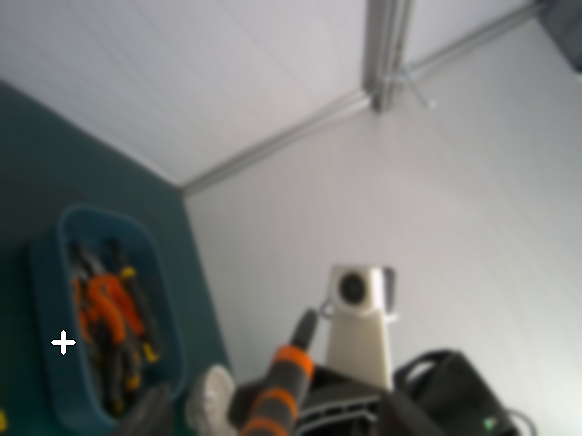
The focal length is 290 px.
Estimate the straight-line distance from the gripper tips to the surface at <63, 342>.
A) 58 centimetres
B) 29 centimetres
B)

